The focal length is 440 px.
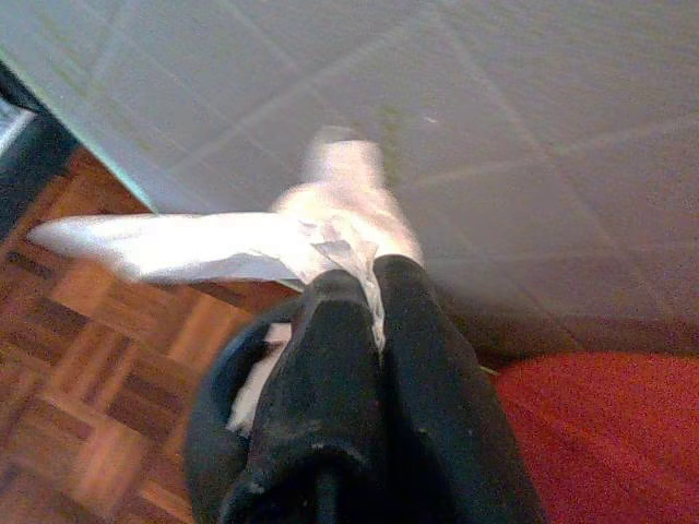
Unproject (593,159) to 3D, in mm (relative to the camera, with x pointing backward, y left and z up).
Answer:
(-235, -131, 51)

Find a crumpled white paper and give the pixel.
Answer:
(208, 247)

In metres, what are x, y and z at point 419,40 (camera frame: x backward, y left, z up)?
(-0.218, -0.036, 0.106)

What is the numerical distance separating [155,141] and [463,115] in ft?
1.15

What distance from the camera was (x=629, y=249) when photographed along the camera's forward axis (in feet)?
0.94

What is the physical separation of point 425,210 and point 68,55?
1.113 feet

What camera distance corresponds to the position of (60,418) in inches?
30.57

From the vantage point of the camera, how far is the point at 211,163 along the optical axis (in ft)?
1.48

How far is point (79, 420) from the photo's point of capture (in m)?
0.77

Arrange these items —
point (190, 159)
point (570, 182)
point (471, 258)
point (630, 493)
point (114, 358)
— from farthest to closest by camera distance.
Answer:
1. point (114, 358)
2. point (190, 159)
3. point (471, 258)
4. point (570, 182)
5. point (630, 493)

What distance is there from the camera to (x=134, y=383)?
2.554ft

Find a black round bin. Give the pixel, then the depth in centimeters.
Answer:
(218, 431), 48.5 centimeters

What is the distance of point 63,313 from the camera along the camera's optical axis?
2.753 feet

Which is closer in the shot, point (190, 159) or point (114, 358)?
point (190, 159)

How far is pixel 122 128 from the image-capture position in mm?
476

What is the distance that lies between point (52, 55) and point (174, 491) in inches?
24.75

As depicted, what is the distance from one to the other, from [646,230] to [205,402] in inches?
16.40

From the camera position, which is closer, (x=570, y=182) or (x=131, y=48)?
(x=570, y=182)

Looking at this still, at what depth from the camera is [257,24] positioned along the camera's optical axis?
25.5cm
